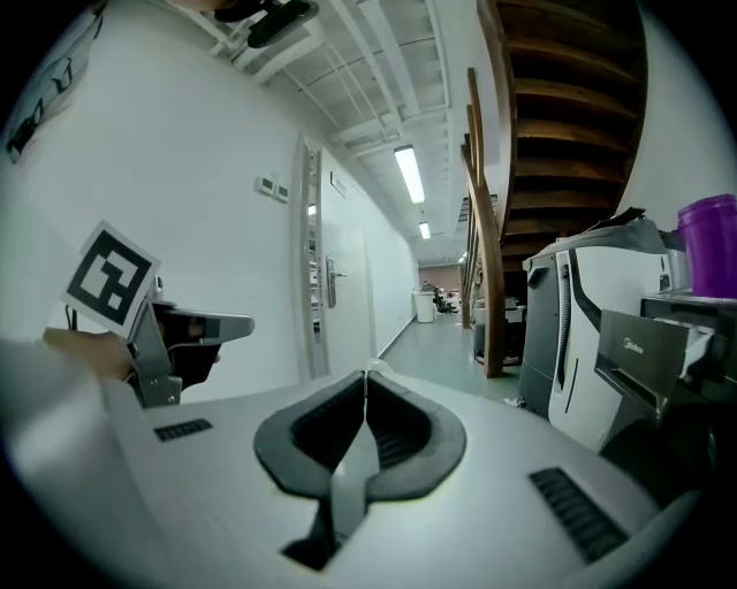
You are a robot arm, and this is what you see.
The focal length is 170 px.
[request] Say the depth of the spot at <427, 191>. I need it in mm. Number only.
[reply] 2682
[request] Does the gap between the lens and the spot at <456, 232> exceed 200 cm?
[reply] yep
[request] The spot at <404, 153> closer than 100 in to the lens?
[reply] yep
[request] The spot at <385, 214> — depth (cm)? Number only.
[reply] 276.7
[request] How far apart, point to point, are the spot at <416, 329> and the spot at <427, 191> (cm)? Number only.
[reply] 262.7
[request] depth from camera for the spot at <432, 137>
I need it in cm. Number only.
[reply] 153.8
